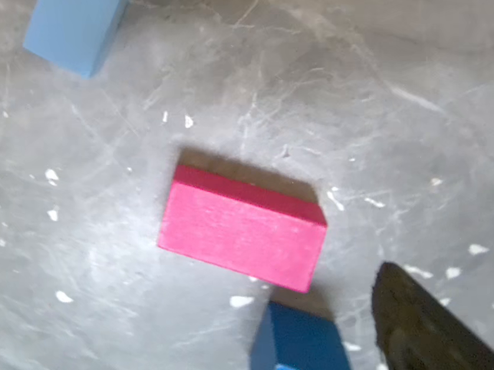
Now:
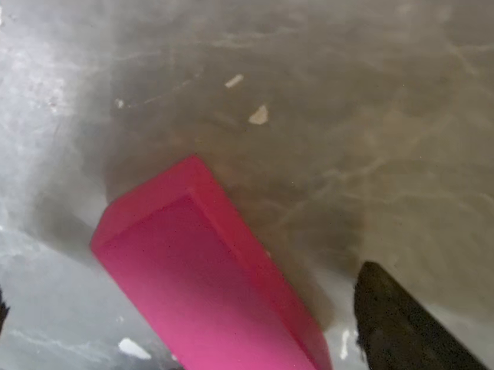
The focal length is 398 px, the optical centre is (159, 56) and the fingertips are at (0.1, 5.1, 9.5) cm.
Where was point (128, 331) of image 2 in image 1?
[231, 292]
